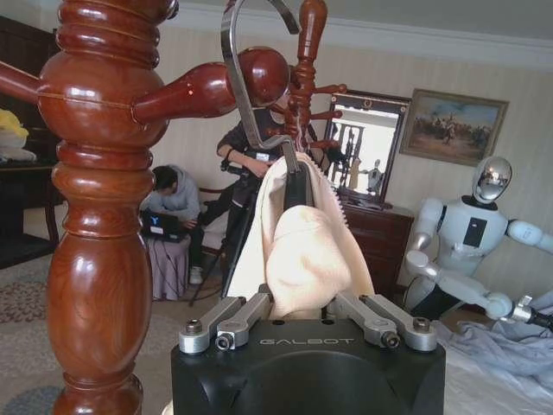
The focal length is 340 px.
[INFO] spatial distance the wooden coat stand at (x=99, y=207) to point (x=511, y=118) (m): 3.67
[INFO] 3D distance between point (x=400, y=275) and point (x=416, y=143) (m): 1.30
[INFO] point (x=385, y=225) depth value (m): 3.00
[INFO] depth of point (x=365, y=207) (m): 3.02
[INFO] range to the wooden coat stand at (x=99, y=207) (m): 0.25
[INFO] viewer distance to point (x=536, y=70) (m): 2.93
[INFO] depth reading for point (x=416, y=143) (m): 3.25
